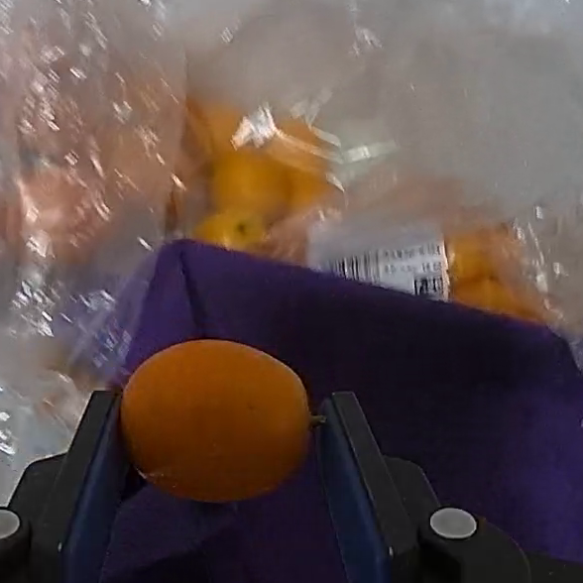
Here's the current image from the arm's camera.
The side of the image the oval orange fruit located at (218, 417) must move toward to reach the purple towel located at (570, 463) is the right.
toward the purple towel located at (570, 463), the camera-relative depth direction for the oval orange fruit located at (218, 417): farther
